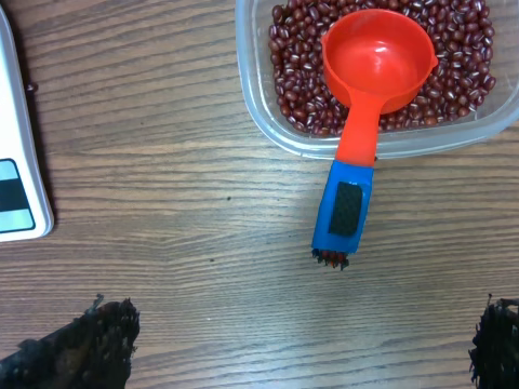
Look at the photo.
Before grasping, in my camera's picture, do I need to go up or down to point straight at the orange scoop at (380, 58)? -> Up
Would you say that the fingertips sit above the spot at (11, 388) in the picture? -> Yes
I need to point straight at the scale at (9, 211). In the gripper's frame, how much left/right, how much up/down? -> Left: 23.0 centimetres; down: 5.1 centimetres
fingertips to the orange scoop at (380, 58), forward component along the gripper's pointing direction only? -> Approximately 17.0 centimetres
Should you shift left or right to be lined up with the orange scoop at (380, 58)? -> Right
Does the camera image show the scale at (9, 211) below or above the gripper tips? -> Above
